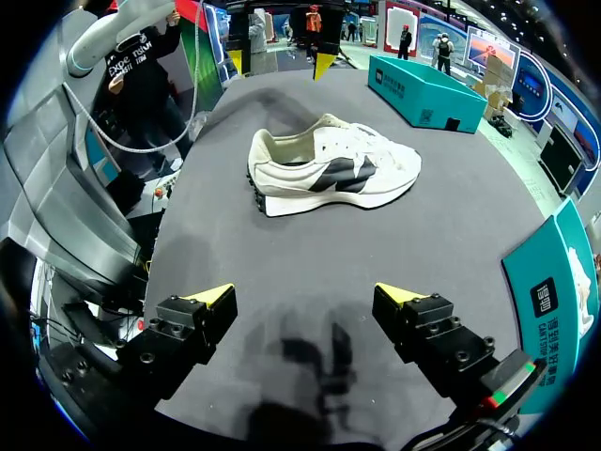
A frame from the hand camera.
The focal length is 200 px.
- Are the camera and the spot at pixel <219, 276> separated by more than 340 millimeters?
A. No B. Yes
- A
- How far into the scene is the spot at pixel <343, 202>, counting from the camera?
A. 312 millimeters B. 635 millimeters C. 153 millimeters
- A
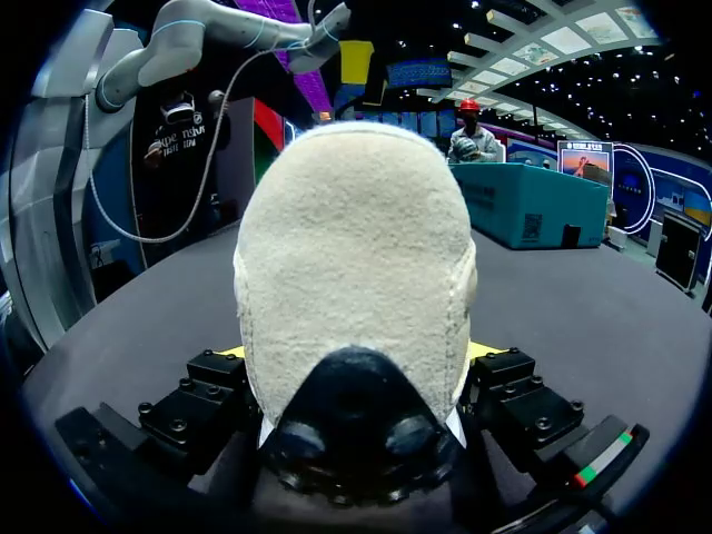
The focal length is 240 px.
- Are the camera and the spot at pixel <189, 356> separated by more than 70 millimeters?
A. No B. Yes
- B
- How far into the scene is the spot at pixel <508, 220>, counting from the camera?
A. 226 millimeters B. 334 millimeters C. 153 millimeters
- B
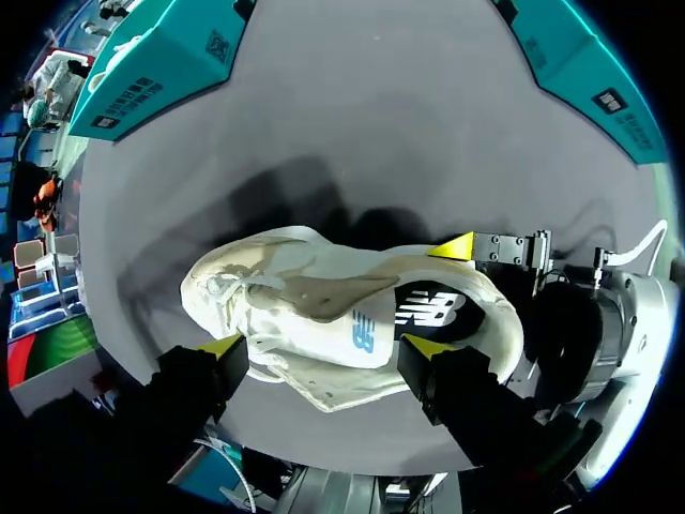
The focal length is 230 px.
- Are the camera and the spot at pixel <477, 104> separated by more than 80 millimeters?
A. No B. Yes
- B
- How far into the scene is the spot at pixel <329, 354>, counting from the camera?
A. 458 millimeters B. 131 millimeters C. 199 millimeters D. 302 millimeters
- B
